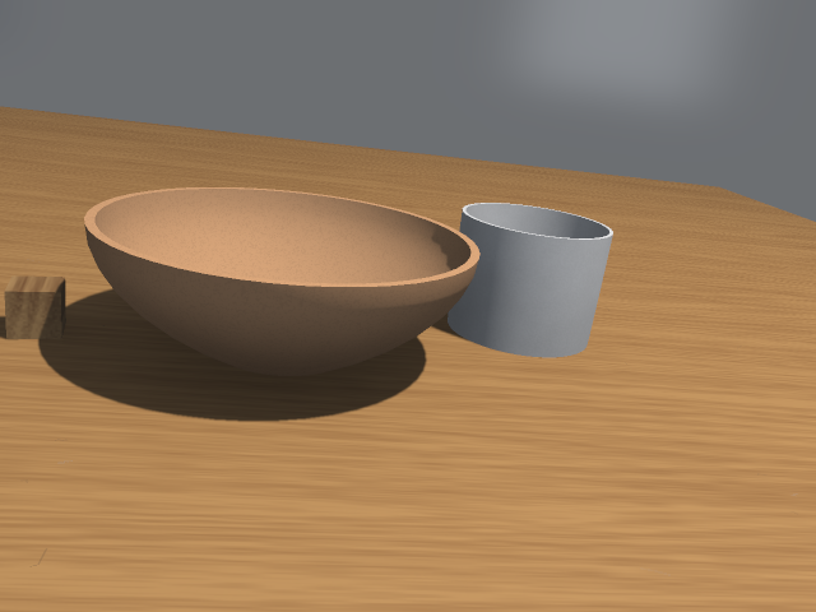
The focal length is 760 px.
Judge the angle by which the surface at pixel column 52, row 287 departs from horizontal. 2°
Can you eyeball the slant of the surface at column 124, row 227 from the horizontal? 70°
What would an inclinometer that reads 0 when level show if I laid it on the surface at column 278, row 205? 77°
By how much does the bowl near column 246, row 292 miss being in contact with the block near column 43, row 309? 0.7 inches
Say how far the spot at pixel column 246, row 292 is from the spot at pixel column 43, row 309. 3.7 inches
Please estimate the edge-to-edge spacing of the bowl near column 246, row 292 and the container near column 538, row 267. 0.4 inches
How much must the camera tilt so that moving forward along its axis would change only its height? 72°
